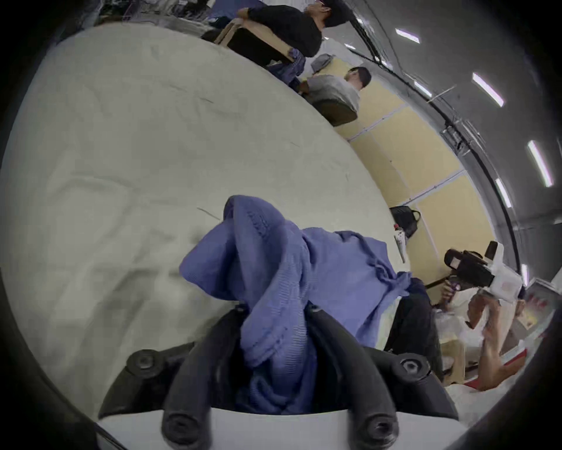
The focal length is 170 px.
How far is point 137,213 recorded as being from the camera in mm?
91

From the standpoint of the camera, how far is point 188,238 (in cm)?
11.4

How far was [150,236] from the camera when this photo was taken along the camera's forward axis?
9.4cm

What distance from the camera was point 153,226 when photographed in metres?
0.098

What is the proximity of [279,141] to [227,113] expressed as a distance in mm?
110

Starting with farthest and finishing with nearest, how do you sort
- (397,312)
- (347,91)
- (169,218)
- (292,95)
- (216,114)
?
(347,91) > (292,95) > (397,312) > (216,114) > (169,218)

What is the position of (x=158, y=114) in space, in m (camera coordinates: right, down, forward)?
(-0.140, -0.127, 0.127)

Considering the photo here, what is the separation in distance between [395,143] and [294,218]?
1.883 meters

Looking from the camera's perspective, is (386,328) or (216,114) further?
(386,328)

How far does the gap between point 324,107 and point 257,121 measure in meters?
1.172

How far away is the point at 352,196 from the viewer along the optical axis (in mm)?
459

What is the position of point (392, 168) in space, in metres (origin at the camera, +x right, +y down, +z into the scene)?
(1.146, -0.589, 1.397)

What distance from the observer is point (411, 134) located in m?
1.231

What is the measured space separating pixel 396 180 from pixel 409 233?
1.883 ft

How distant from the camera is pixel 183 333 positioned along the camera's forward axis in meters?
0.082

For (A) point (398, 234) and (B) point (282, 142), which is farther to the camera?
(A) point (398, 234)

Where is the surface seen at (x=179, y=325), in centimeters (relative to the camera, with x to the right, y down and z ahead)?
(-6.7, 6.5, 8.3)

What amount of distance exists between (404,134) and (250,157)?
195.5 cm

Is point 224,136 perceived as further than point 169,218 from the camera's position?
Yes

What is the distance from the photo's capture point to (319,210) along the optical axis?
0.899 ft

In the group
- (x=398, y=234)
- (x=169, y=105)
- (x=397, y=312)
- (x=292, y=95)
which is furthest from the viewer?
(x=398, y=234)

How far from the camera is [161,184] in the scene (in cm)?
11.2

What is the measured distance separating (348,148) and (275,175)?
98.2 centimetres
